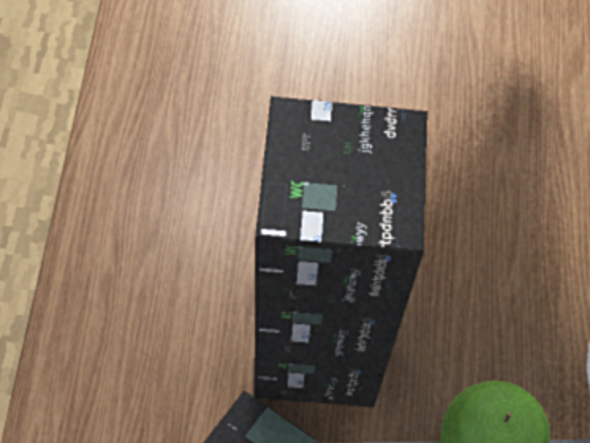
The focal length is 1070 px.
the box at (336,247) vs the spot at pixel (394,38) nearer = the box at (336,247)
the spot at pixel (374,113) depth estimate = 46.8 cm
direct distance the box at (336,247)–the spot at pixel (348,296) = 4.8 cm
the spot at pixel (348,296) depth = 48.2 cm
the spot at pixel (353,122) or the spot at pixel (355,359) nearer camera = the spot at pixel (353,122)
estimated depth of the spot at pixel (446,282) = 65.5 cm
distance between the spot at pixel (353,122) and the spot at pixel (374,113) = 1.1 cm
